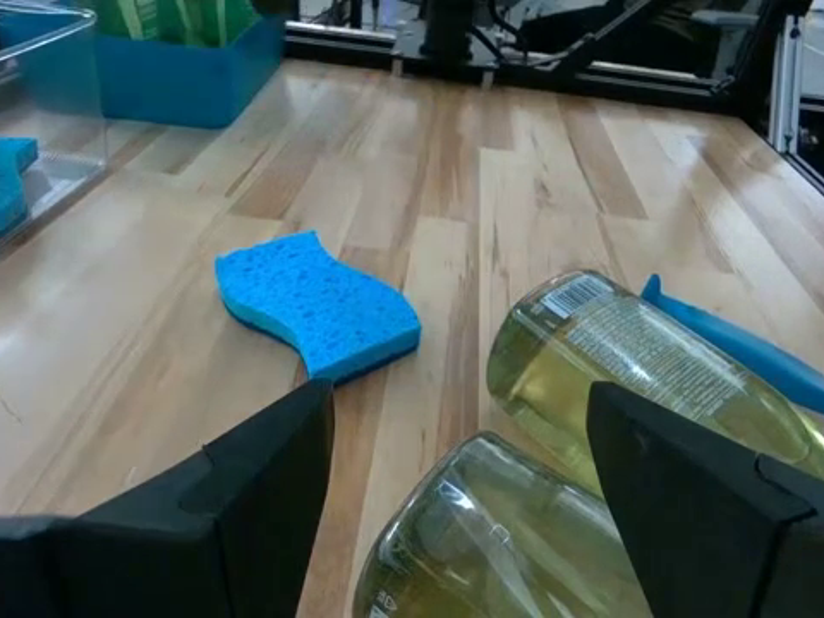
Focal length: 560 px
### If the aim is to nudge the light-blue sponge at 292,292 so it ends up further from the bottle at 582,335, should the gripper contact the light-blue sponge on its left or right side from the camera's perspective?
right

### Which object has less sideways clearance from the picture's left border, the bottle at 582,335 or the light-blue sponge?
the light-blue sponge

